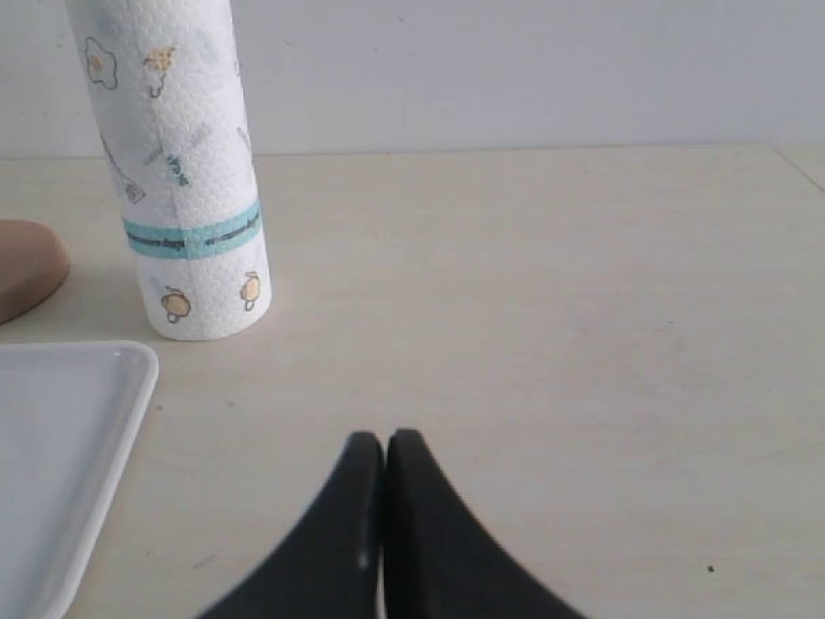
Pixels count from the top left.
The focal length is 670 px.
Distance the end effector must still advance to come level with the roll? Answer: ~26.4 centimetres.
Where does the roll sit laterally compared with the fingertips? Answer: 11.2 centimetres left.
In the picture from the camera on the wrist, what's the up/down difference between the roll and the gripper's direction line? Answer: 1.4 centimetres up.
